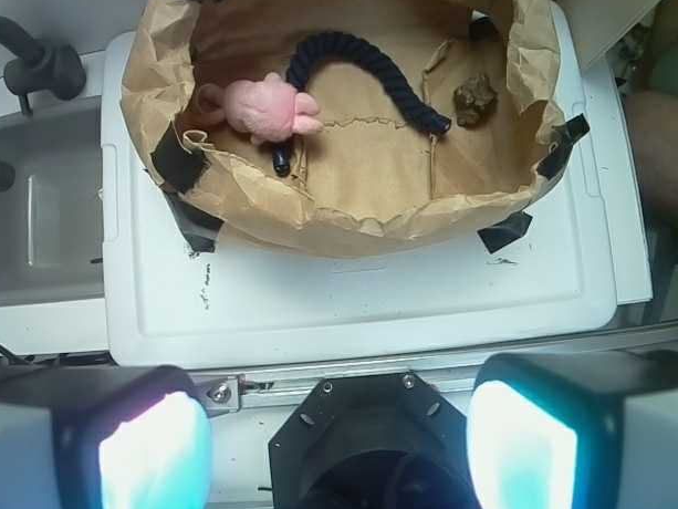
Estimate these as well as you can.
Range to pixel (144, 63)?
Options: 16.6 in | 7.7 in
7.7 in
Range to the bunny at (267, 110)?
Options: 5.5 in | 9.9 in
9.9 in
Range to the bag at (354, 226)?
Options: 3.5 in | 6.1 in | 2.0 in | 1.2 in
6.1 in
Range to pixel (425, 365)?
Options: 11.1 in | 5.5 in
11.1 in
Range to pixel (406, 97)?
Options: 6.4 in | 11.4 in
11.4 in
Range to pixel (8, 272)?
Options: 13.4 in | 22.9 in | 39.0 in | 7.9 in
13.4 in
